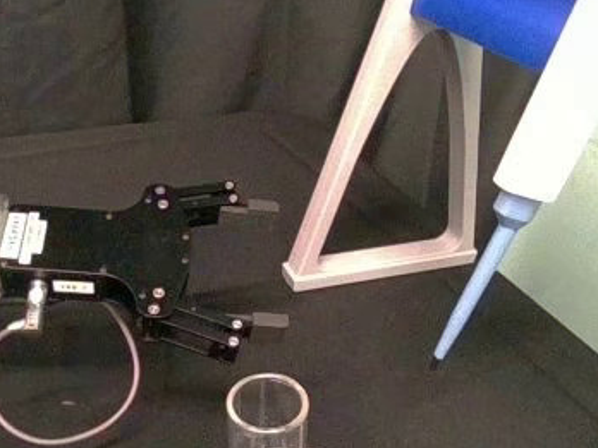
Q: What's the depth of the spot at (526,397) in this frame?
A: 45.1 centimeters
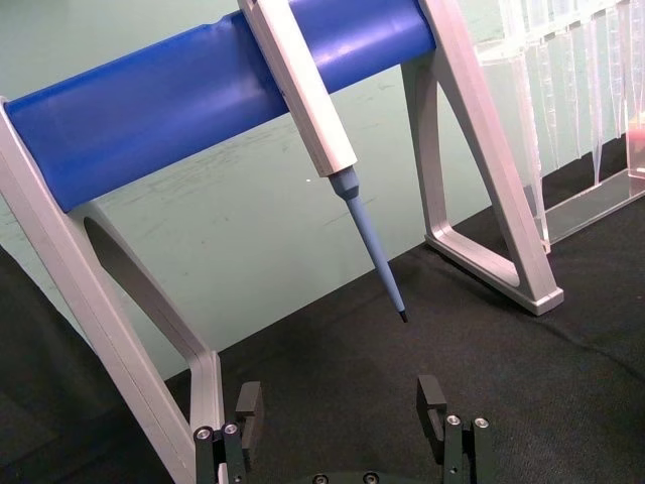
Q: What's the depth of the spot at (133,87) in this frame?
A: 23.9 centimeters
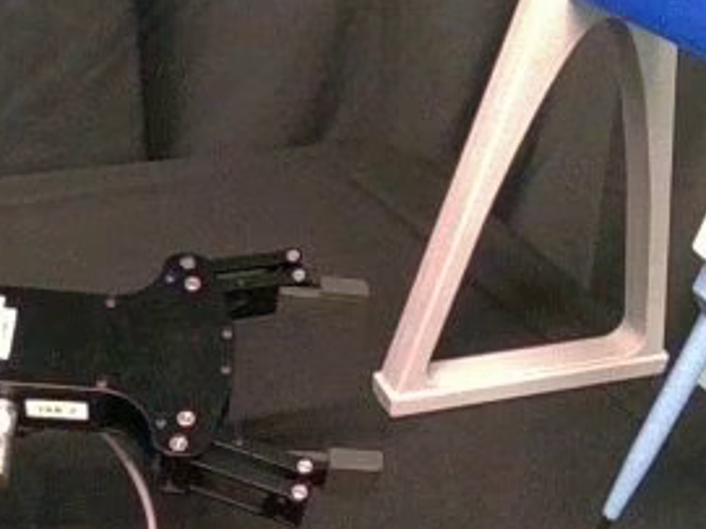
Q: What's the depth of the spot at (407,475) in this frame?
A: 48.2 centimeters
